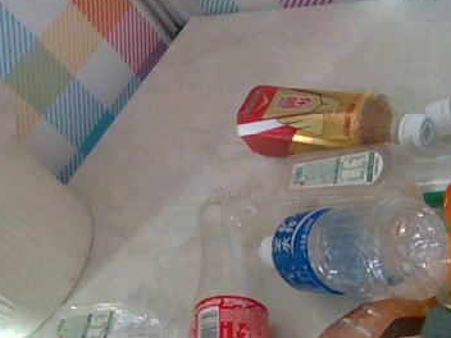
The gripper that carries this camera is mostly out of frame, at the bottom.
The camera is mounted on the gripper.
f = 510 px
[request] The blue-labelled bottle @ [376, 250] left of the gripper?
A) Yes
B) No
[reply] B)
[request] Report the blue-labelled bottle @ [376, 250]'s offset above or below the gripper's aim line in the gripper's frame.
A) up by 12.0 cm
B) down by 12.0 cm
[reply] B)
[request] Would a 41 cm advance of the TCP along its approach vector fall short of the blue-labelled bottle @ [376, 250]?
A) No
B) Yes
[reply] A)
